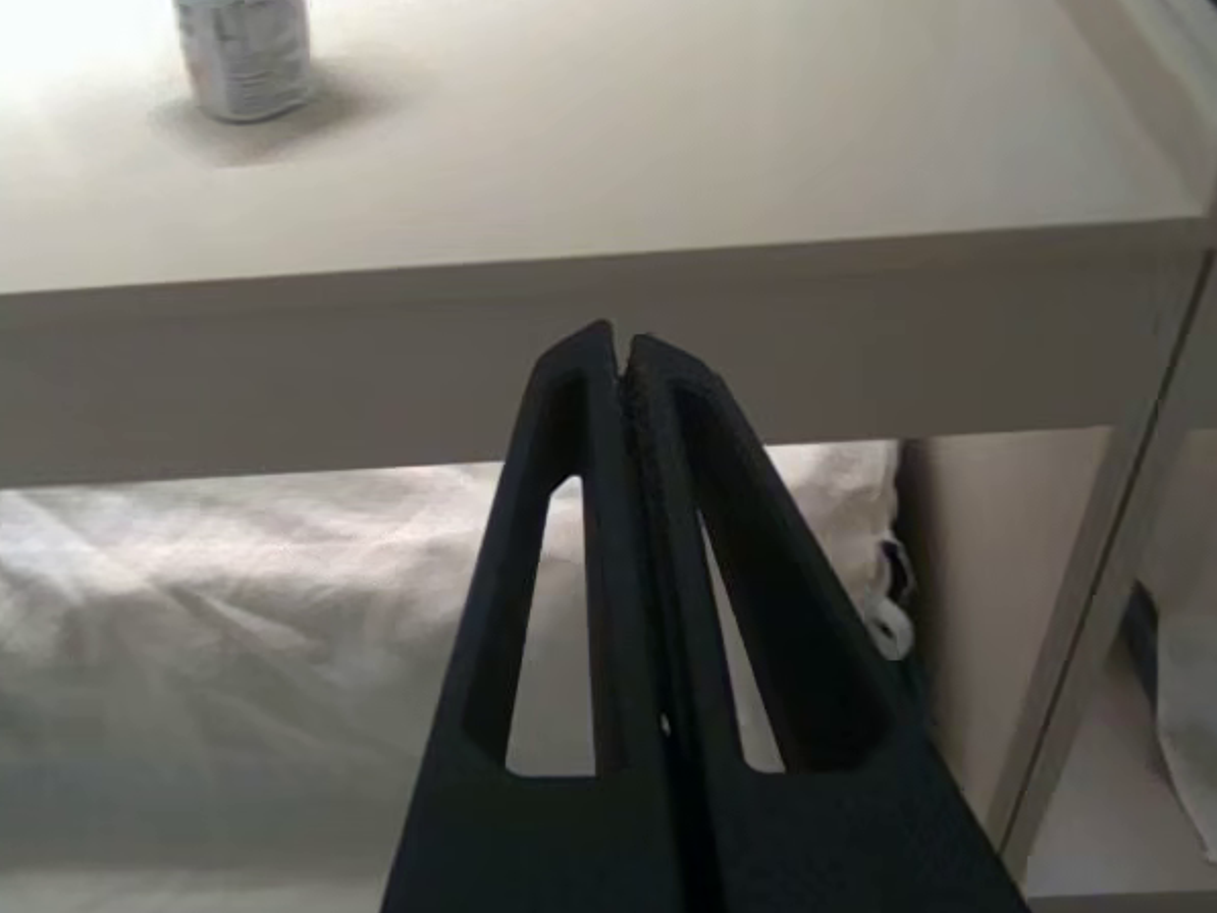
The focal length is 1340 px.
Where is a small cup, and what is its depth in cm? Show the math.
Pixel: (241, 27)
Opposite edges: (175, 27), (307, 33)
Apparent span = sqrt((307 - 175)^2 + (33 - 27)^2) = 132 px
Actual span: about 5.0 cm
Depth = focal length * actual span / apparent span = 1340 * 5.0 / 132 = 50.8 cm
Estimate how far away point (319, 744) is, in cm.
79.4
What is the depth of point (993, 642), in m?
0.68
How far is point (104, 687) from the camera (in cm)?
79.9
